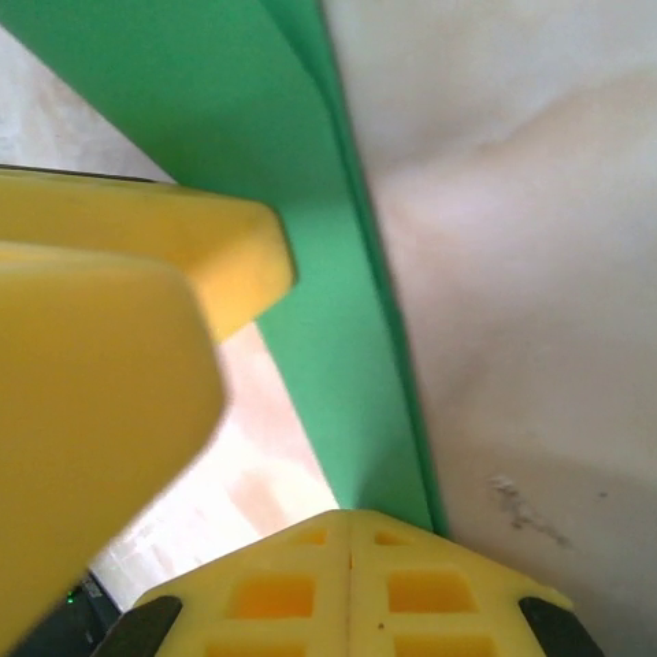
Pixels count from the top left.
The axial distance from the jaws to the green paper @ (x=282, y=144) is 0.4 inches.
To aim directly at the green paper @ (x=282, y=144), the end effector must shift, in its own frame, up.
